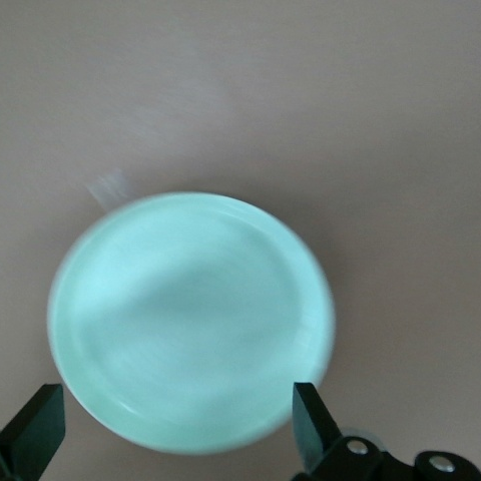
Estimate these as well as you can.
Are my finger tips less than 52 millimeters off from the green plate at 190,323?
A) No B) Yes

A)

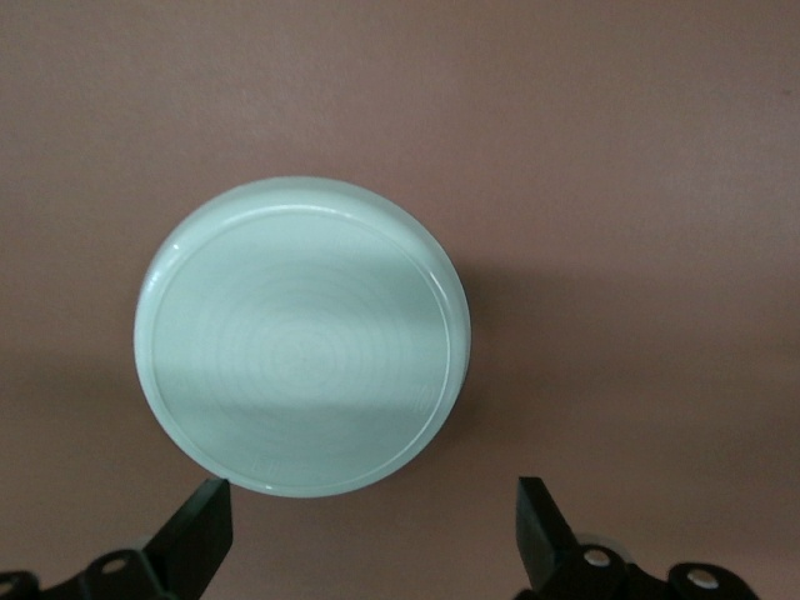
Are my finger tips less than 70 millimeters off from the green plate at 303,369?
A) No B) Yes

A)

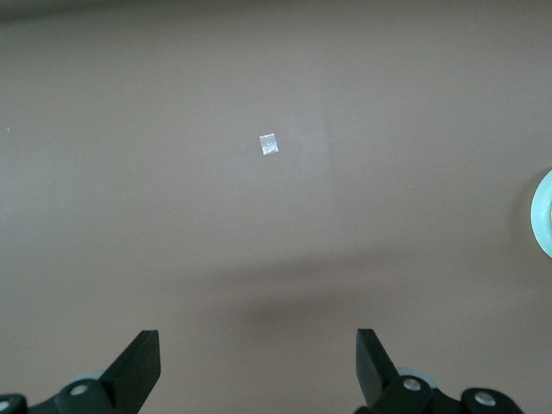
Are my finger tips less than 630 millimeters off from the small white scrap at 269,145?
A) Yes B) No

A)

